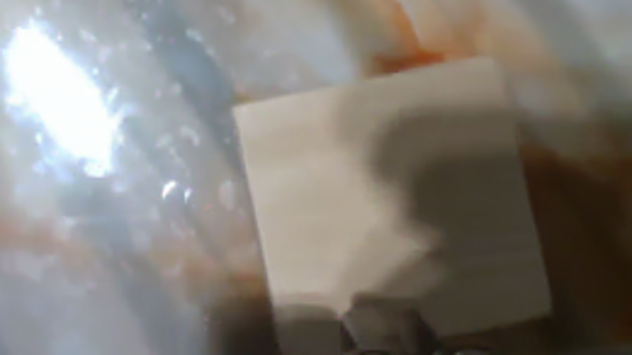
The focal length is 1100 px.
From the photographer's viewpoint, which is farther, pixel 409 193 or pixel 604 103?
pixel 604 103

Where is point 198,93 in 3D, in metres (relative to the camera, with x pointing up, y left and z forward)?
(0.023, 0.032, 0.301)

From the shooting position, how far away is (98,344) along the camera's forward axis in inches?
11.85

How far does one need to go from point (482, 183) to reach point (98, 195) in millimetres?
108

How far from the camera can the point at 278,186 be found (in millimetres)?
246

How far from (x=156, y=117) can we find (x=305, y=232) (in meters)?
0.07

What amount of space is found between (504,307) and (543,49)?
88 mm

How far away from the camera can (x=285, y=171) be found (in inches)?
9.68

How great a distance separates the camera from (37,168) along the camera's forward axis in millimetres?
297

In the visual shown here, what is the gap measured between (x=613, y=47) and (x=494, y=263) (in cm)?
9.1

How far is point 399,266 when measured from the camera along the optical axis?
0.25m

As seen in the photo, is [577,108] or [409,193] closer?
[409,193]

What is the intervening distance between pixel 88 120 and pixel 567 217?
0.13 metres

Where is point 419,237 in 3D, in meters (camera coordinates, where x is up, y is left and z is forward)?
(-0.013, -0.023, 0.249)

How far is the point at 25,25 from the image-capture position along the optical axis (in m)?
0.29

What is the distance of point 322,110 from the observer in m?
0.25

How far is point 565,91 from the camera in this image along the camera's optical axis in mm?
310

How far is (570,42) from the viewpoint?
0.31m

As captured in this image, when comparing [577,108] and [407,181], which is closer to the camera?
[407,181]

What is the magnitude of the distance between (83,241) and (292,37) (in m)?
0.08

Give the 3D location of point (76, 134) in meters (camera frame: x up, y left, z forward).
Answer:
(0.011, 0.066, 0.298)
